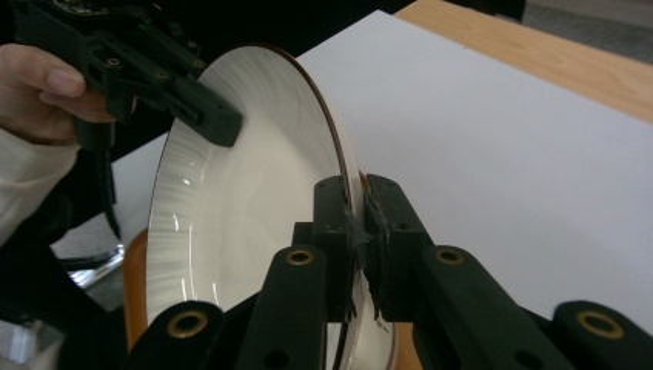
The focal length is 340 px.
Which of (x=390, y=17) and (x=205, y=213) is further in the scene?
(x=390, y=17)

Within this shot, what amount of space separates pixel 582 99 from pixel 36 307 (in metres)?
0.69

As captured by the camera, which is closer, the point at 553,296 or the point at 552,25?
the point at 553,296

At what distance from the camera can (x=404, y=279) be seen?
7.5cm

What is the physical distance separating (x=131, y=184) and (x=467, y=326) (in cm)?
51.0

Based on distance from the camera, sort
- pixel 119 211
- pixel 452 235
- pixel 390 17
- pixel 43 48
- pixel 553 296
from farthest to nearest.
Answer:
1. pixel 390 17
2. pixel 119 211
3. pixel 452 235
4. pixel 553 296
5. pixel 43 48

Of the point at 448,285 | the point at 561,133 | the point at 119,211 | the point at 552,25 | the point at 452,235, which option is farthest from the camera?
the point at 552,25

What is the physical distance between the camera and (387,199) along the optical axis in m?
0.09

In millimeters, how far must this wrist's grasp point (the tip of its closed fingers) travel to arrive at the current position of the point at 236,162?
104

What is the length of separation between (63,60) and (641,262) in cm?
38.5

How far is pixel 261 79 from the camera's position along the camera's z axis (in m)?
0.17

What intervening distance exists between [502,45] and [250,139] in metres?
0.41

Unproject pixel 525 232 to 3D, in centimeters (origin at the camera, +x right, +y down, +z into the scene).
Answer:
(16.1, 3.8, 26.8)

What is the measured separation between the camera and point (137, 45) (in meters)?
0.21

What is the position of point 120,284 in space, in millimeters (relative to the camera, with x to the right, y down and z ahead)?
(-786, 384, 1276)

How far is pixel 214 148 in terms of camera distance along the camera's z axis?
20.7 centimetres

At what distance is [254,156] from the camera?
0.18m

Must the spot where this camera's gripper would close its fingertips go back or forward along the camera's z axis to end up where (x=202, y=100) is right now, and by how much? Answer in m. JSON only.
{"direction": "forward", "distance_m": 0.065}

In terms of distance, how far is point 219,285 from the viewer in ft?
0.65

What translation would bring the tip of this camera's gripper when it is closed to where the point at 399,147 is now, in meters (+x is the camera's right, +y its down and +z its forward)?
(0.071, -0.047, 0.249)

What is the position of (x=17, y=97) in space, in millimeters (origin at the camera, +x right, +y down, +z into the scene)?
(-186, -52, 201)

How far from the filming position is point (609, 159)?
11.22 inches

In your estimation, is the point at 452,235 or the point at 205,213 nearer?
the point at 205,213

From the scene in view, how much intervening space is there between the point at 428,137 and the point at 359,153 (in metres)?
0.08

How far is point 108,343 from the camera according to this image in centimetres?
39.3

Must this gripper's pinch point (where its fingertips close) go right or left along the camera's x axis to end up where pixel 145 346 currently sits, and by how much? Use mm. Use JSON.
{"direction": "left", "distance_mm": 35}

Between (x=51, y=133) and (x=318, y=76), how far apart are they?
33.9cm
